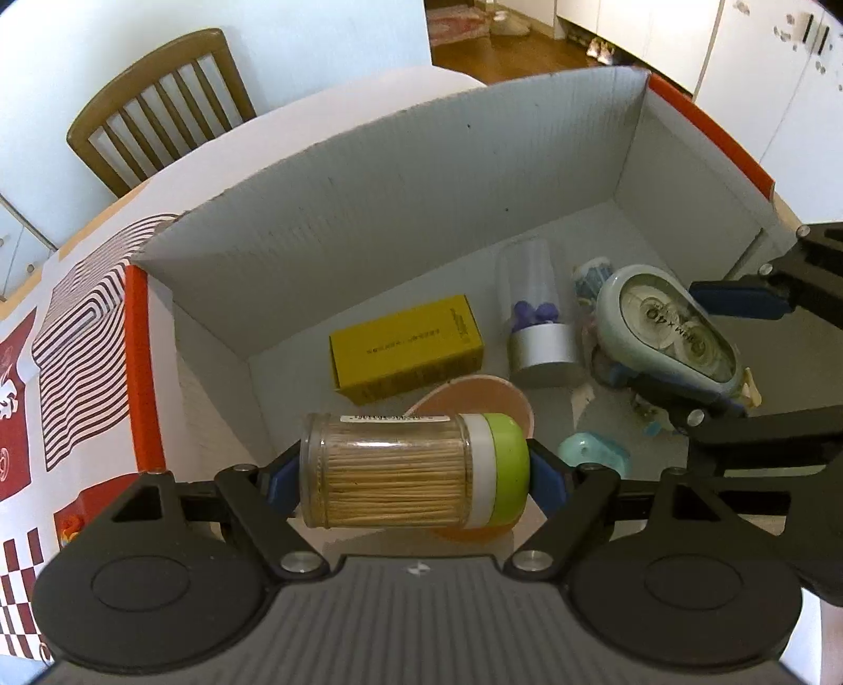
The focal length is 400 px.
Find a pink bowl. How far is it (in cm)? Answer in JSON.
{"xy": [474, 395], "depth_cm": 17.9}
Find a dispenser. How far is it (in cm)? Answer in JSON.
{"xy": [664, 332], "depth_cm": 14.6}
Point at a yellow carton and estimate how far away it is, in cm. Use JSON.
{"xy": [406, 348], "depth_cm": 18.1}
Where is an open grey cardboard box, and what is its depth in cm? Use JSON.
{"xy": [422, 174], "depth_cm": 17.0}
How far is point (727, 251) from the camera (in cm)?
15.8
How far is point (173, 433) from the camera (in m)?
0.12
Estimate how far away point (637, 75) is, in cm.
14.8
